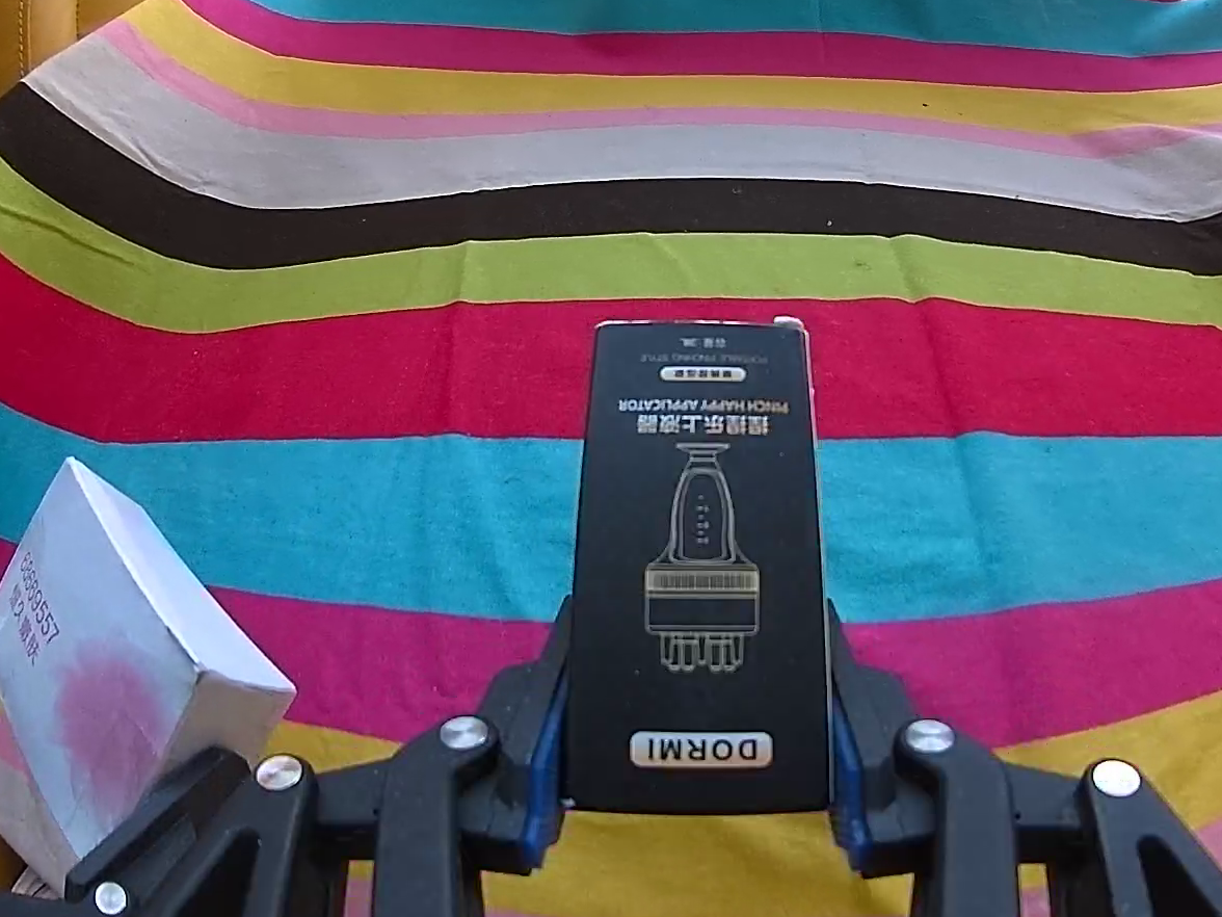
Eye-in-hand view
> Would the black DORMI box go between two walls 7.5 cm apart?
Yes
> Camera distance of the black DORMI box? (Unit: centimetres) Digits only.
8.8
> From the camera, how far is the striped cloth? (Unit: centimetres) Digits only.
25.5
